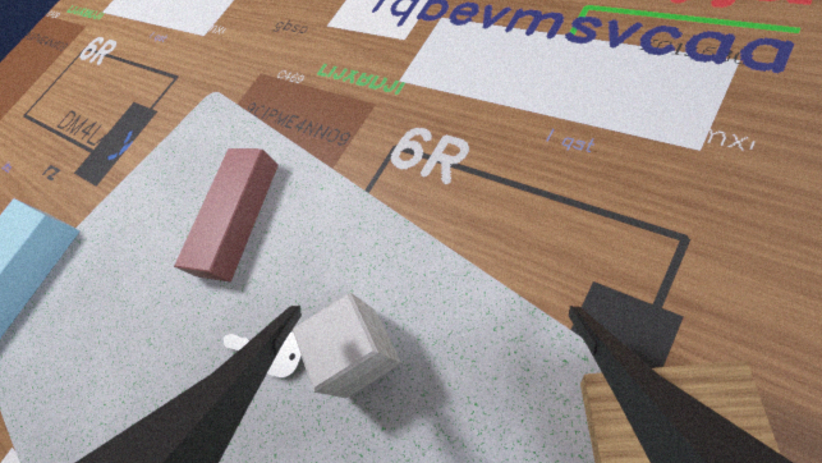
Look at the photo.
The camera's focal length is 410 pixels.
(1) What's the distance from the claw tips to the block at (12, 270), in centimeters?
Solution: Roughly 30cm.
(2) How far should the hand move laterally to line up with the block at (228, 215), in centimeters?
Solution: Left by 12cm.
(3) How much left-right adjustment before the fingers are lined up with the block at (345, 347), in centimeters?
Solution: Left by 4cm.
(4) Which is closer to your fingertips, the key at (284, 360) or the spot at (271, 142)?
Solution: The key at (284, 360).
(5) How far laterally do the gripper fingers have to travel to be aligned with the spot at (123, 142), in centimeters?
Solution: Left by 25cm.
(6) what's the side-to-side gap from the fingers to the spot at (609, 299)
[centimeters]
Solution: Right by 8cm.
